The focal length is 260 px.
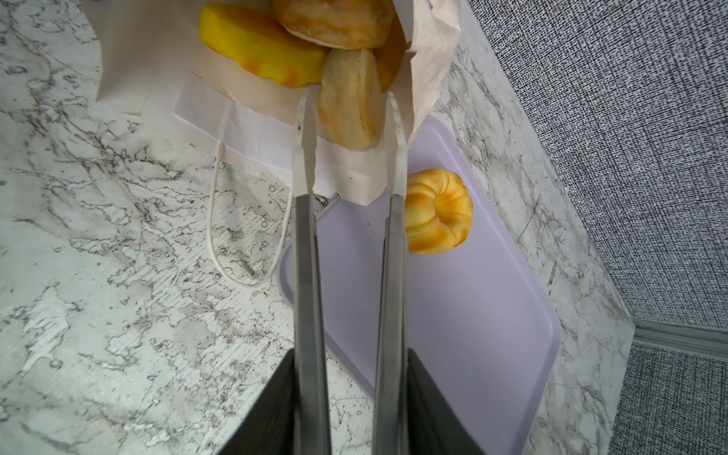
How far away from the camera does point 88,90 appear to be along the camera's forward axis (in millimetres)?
178

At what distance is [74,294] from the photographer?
0.164 meters

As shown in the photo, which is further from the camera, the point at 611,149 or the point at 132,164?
the point at 611,149

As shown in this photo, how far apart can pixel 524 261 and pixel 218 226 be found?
15.76 inches

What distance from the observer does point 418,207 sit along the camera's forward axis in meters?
0.250

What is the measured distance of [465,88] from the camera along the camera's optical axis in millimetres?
370

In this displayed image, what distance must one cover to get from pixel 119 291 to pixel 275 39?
20.5cm

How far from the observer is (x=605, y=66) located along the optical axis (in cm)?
36.3

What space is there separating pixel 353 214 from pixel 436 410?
203mm

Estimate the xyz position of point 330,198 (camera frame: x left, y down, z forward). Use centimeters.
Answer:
(2.3, -1.9, 25.3)

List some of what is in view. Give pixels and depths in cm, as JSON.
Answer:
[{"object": "marble table", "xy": [99, 276], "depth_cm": 17.0}, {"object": "yellow bread", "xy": [260, 51], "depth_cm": 19.6}, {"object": "lilac tray", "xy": [453, 315], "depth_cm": 30.7}, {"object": "round bun", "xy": [334, 19], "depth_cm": 18.1}, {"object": "pale roll", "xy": [349, 79], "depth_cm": 19.7}, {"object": "paper bag", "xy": [276, 130], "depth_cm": 23.5}]

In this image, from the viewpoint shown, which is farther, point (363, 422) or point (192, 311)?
point (363, 422)

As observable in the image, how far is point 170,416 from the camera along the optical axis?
17.9 centimetres

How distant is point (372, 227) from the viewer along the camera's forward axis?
268 millimetres

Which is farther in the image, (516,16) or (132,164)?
(516,16)

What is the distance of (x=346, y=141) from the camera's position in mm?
222

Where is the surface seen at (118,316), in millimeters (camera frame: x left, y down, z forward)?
(159, 62, 173)

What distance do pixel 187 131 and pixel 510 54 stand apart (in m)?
0.485
